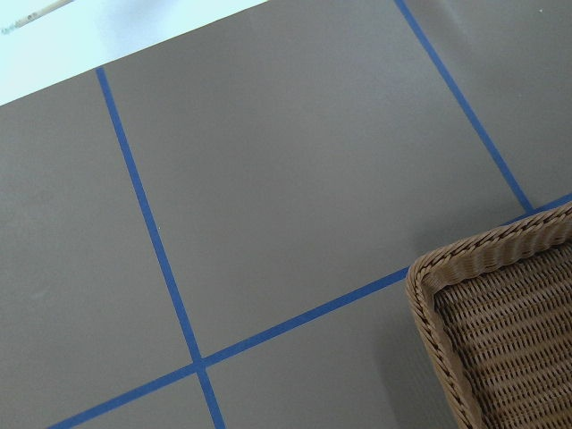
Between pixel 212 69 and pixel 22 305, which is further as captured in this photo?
pixel 212 69

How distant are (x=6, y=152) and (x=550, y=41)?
70.1 centimetres

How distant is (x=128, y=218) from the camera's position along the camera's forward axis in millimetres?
487

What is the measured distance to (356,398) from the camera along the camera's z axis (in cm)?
42.2

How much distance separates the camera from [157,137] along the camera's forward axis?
0.514 metres

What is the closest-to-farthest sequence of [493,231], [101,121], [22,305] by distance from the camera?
[493,231], [22,305], [101,121]

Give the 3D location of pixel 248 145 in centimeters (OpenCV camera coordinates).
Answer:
(-4.5, -8.7, 50.6)

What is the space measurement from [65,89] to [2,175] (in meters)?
0.134

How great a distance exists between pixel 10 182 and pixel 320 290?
39.8 cm

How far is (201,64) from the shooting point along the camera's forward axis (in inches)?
21.23

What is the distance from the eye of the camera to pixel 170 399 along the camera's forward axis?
431mm

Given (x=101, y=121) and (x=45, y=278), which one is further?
(x=101, y=121)

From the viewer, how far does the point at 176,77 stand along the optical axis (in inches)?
21.08

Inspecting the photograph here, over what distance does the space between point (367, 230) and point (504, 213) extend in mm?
156

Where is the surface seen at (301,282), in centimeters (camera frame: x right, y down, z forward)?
(1.7, 7.3, 45.7)

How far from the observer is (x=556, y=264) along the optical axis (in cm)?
43.7

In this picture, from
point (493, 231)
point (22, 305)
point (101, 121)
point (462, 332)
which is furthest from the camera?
point (101, 121)

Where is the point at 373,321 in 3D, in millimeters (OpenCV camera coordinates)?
(93, 112, 442)

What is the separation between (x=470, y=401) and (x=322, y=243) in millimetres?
213

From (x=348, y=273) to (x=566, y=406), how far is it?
0.245 metres

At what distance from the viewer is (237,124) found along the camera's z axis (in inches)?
20.23

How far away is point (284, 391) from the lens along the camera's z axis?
1.403 feet

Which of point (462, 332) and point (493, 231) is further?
point (462, 332)
